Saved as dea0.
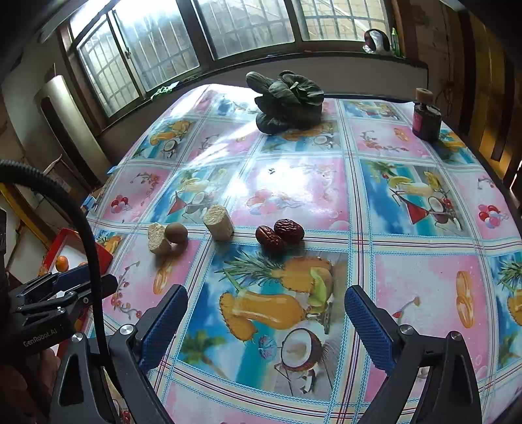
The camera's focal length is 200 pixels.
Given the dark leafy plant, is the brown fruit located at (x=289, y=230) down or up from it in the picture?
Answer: Down.
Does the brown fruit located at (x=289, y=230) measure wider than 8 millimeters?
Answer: Yes.
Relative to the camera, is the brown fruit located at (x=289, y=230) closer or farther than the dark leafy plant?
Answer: Closer.
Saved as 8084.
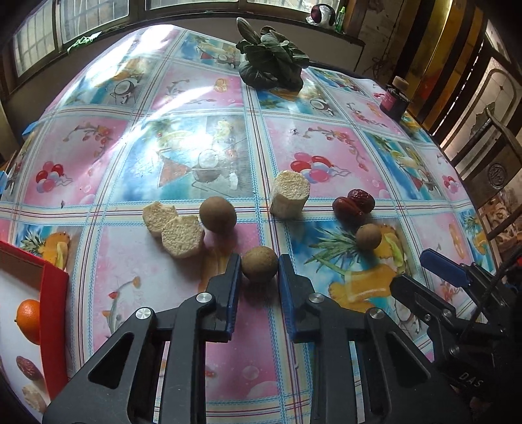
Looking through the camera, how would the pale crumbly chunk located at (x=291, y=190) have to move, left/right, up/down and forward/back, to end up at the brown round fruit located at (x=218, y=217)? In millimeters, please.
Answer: 48 millimeters to the left, 18 millimeters down, 10 millimeters back.
